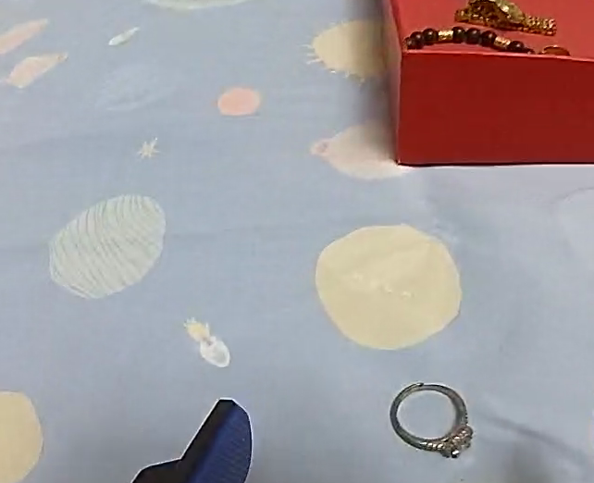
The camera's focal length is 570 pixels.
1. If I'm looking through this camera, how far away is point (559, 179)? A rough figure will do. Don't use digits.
two hundred millimetres
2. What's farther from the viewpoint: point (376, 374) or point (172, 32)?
point (172, 32)
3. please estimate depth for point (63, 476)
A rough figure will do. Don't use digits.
one hundred forty-five millimetres
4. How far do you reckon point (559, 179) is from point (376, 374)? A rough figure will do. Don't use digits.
one hundred eight millimetres
